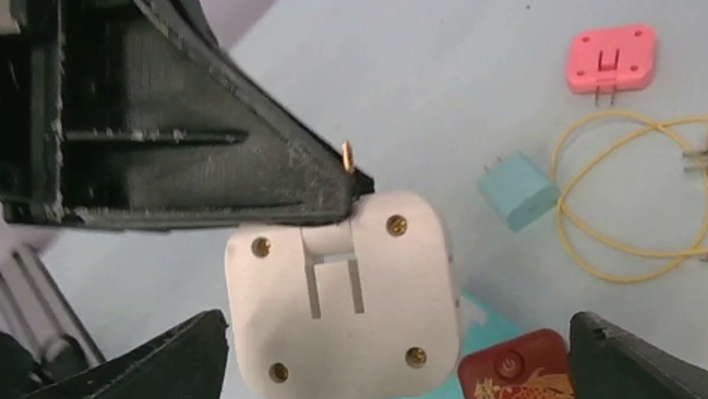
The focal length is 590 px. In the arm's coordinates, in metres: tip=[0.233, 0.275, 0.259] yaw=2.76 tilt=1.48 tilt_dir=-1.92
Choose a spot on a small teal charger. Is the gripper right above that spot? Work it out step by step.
Small teal charger: pixel (518, 189)
Where the gripper would land: (411, 340)
Gap right in the picture ≈ 0.006 m
Gap up in the picture ≈ 0.203 m
Picture right, in the arm's axes = (cos(yaw), sin(yaw)) = (cos(2.76), sin(2.76)) = (-0.928, 0.372)
Picture up, in the arm's axes = (-sin(yaw), cos(yaw)) = (-0.372, -0.928)
Move = gap right × picture right + gap up × picture up = 0.006 × (-0.928, 0.372) + 0.203 × (-0.372, -0.928) = (-0.081, -0.186) m
Target = tip + move = (0.233, 0.275) + (-0.081, -0.186) = (0.152, 0.089) m
Length of the move = √((-0.081)² + (-0.186)²) = 0.203 m
Lined up (within 0.02 m)? 0.203 ≥ 0.02, so no
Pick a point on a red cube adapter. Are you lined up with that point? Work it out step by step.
Red cube adapter: pixel (522, 396)
Where the gripper would land: (411, 340)
Gap right in the picture ≈ 0.001 m
Gap up in the picture ≈ 0.032 m, ignoring height (the point only appears below the landing spot because of the viewpoint)
Picture right, in the arm's axes = (cos(yaw), sin(yaw)) = (cos(2.76), sin(2.76)) = (-0.928, 0.372)
Picture up, in the arm's axes = (-sin(yaw), cos(yaw)) = (-0.372, -0.928)
Move = gap right × picture right + gap up × picture up = 0.001 × (-0.928, 0.372) + 0.032 × (-0.372, -0.928) = (-0.013, -0.029) m
Target = tip + move = (0.233, 0.275) + (-0.013, -0.029) = (0.220, 0.246) m
Length of the move = √((-0.013)² + (-0.029)²) = 0.032 m
Lined up (within 0.02 m)? 0.032 ≥ 0.02, so no
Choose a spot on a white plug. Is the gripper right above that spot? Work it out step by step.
White plug: pixel (339, 296)
Where the gripper would land: (411, 340)
Gap right in the picture ≈ -0.017 m
Gap up in the picture ≈ 0.012 m
Picture right, in the arm's axes = (cos(yaw), sin(yaw)) = (cos(2.76), sin(2.76)) = (-0.928, 0.372)
Picture up, in the arm's axes = (-sin(yaw), cos(yaw)) = (-0.372, -0.928)
Move = gap right × picture right + gap up × picture up = -0.017 × (-0.928, 0.372) + 0.012 × (-0.372, -0.928) = (0.011, -0.017) m
Target = tip + move = (0.233, 0.275) + (0.011, -0.017) = (0.244, 0.258) m
Length of the move = √(0.011² + (-0.017)²) = 0.02025 m
Lined up (within 0.02 m)? 0.02025 ≥ 0.02, so no
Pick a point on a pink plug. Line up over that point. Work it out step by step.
Pink plug: pixel (612, 56)
Where the gripper would land: (411, 340)
Gap right in the picture ≈ 0.093 m
Gap up in the picture ≈ 0.312 m
Picture right, in the arm's axes = (cos(yaw), sin(yaw)) = (cos(2.76), sin(2.76)) = (-0.928, 0.372)
Picture up, in the arm's axes = (-sin(yaw), cos(yaw)) = (-0.372, -0.928)
Move = gap right × picture right + gap up × picture up = 0.093 × (-0.928, 0.372) + 0.312 × (-0.372, -0.928) = (-0.202, -0.255) m
Target = tip + move = (0.233, 0.275) + (-0.202, -0.255) = (0.031, 0.020) m
Length of the move = √((-0.202)² + (-0.255)²) = 0.325 m
Lined up before the move (within 0.02 m)? 0.325 ≥ 0.02, so no
